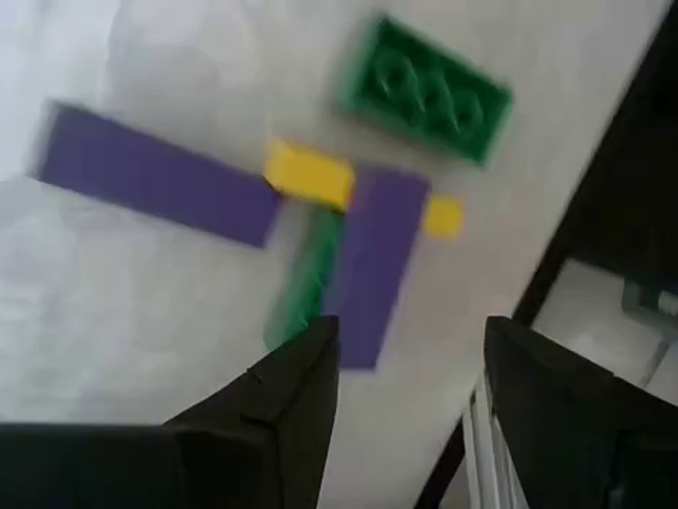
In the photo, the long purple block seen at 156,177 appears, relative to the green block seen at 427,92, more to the left.
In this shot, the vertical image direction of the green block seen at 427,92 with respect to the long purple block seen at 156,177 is up.
